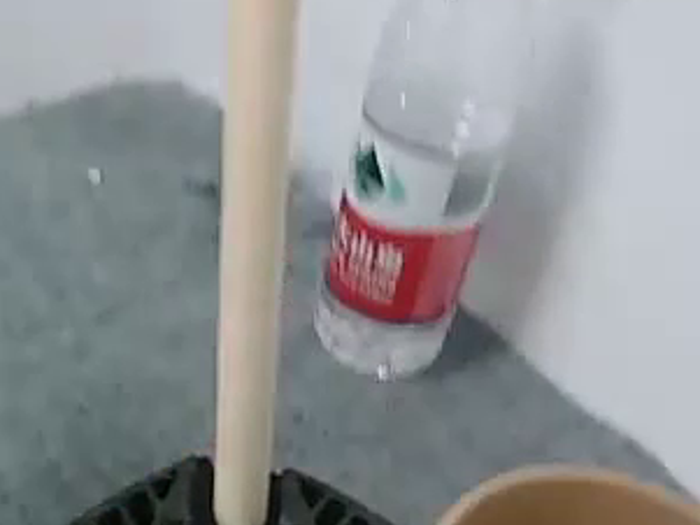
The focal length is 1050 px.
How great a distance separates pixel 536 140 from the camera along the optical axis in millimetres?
477

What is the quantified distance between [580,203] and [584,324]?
0.186 ft

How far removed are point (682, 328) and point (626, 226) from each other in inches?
1.92

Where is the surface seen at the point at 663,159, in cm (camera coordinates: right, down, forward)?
(12.6, -4.2, 43.8)

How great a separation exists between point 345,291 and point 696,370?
151mm

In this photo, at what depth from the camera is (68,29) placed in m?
0.69

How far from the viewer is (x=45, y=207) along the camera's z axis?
20.63 inches

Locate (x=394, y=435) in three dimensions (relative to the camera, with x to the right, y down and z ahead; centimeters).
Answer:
(1.9, 7.3, 44.7)

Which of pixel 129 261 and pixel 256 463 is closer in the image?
pixel 256 463

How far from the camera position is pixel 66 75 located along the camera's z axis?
2.341ft

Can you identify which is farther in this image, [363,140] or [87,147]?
[87,147]

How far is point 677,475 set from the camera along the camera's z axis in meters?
0.48

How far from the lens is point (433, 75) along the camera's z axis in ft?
1.29

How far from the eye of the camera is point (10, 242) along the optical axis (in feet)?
1.64

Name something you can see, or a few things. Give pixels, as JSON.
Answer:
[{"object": "water bottle", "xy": [422, 166]}]

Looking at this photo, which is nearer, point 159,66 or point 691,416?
point 691,416

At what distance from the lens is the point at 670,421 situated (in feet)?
1.55

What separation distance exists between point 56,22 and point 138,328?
31.7cm
